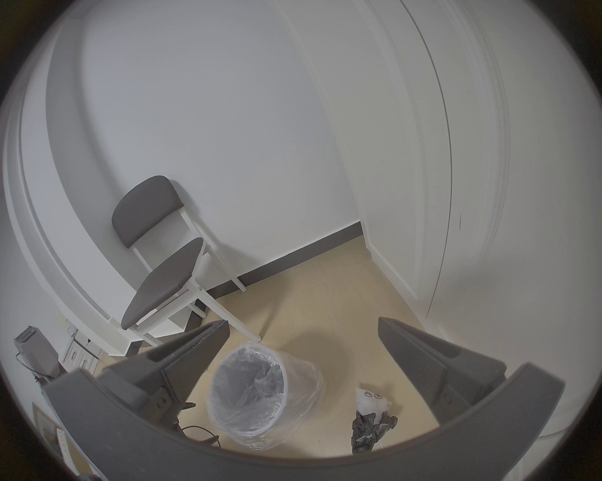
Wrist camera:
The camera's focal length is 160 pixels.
**The point at (289, 153) is how far from the camera? (Unit: inches) Return JSON.**
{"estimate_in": 25}

**Which has the larger distance to the camera, the point at (357, 194) or the point at (403, 106)? Return JSON.**
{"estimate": "point at (357, 194)"}

**the depth at the point at (394, 169)? (Unit: inches) Return JSON.**
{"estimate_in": 11}

**If I'm looking through this camera, how far away is the point at (224, 350)? (Unit: inches) Return JSON.**
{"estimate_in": 25}

**Estimate, in the real 3D scene, the distance from the point at (222, 128) to the point at (357, 194). (Unit: inches) Return JSON.**
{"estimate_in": 23}

**how far is it the point at (224, 350) to the point at (330, 264)
(Unit: inches) Return JSON.**
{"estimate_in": 27}

**80 inches — is the point at (330, 264) closer than that to the camera? Return JSON.**
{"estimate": true}

